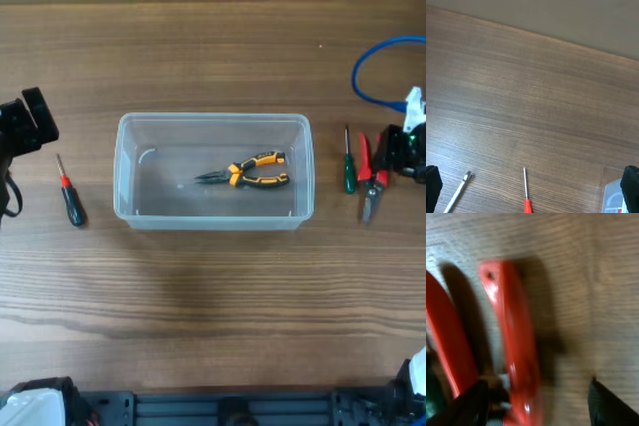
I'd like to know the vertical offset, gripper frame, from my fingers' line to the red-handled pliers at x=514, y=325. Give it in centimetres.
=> 3.5cm up
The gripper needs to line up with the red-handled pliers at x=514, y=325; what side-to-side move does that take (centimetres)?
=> 1.0cm to the left
